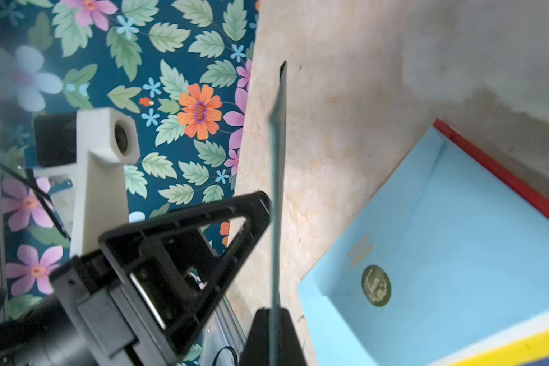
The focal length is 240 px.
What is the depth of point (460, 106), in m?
0.161
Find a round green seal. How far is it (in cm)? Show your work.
Position in the image: (375, 278)
Edge pixels: (362, 289), (389, 281)
Span in pixels = √((389 - 362)² + (289 - 281)²) = 28 px
Real span ≈ 2.5 cm
Distance = focal length × real span / span in pixels = 240 × 2.5 / 28 = 21.4 cm
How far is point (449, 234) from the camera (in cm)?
16.3
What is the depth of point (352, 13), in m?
0.243
